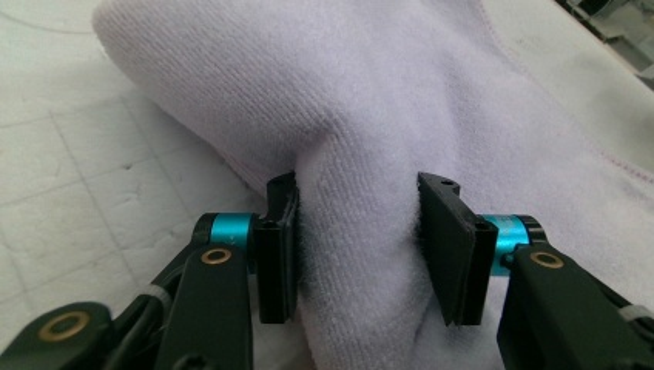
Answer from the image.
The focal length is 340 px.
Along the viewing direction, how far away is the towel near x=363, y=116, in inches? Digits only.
3.3
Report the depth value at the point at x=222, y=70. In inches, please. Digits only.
3.1
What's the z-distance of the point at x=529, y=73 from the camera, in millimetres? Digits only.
248
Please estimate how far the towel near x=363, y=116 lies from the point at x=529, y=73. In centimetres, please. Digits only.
22.6
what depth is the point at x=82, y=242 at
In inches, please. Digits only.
3.4
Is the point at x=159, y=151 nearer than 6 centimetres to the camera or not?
No.
